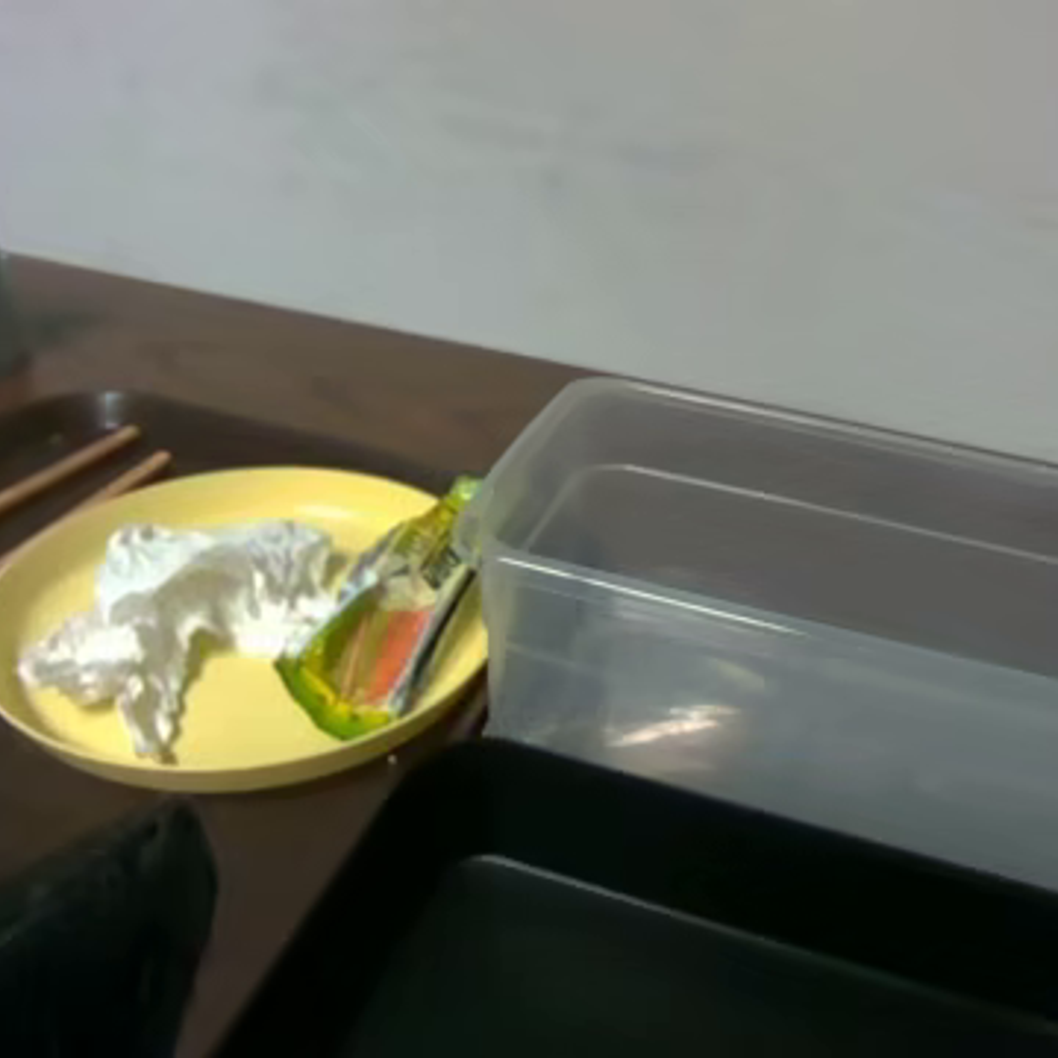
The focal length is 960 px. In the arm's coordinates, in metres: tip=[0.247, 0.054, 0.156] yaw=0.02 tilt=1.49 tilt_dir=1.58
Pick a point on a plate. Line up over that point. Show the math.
Plate: at (54, 706)
Where the gripper would land: below the image
Error right in the image ≈ -0.190 m
Error up in the image ≈ 0.179 m
Image right, in the arm's axes = (cos(yaw), sin(yaw)) = (cos(0.02), sin(0.02)) = (1.000, 0.020)
Image up, in the arm's axes = (-sin(yaw), cos(yaw)) = (-0.020, 1.000)
Move = error right × image right + error up × image up = -0.190 × (1.000, 0.020) + 0.179 × (-0.020, 1.000) = (-0.194, 0.175) m
New position = tip + move = (0.247, 0.054) + (-0.194, 0.175) = (0.053, 0.229) m
Distance to move = √((-0.194)² + 0.175²) = 0.261 m
Lined up already (within 0.02 m)? 0.261 ≥ 0.02, so no
